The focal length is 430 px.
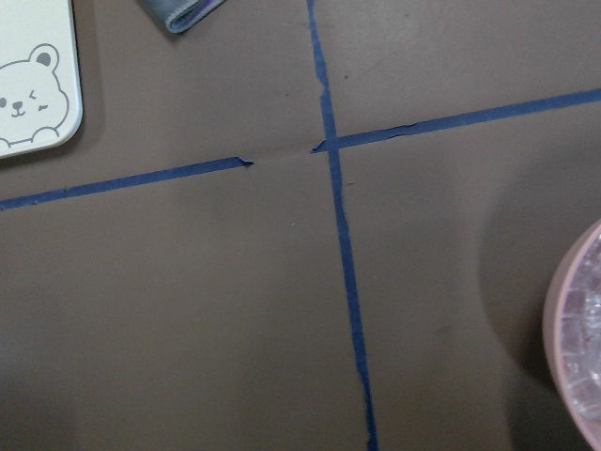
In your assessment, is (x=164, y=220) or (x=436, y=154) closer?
(x=436, y=154)

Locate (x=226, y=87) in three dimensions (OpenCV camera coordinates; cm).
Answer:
(-7.0, -12.7, 40.3)

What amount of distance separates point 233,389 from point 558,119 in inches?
14.09

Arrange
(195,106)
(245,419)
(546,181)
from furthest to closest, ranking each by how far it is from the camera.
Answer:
(195,106) → (245,419) → (546,181)

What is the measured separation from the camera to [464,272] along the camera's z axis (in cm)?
36.0

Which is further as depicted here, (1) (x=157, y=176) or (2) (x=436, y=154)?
(1) (x=157, y=176)

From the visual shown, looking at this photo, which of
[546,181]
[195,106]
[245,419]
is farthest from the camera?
[195,106]

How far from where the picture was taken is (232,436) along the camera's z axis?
381mm

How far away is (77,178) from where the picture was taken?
1.381 feet

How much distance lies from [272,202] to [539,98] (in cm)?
24.1

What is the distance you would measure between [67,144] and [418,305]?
36.4 cm

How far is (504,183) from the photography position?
35.9cm

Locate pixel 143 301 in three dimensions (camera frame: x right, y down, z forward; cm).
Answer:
(-14.7, 7.1, 40.2)

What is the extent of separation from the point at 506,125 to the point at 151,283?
1.120 ft

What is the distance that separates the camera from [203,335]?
0.391 meters

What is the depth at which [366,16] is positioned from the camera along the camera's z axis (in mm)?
387

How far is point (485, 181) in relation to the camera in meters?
0.362

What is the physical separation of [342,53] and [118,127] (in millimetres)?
222

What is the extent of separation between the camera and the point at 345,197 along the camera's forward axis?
37.9 centimetres

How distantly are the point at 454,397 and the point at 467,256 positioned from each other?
116 millimetres

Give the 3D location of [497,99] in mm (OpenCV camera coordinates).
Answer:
(164, -105, 365)

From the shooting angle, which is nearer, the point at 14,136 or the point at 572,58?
the point at 572,58

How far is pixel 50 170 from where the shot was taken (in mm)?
426
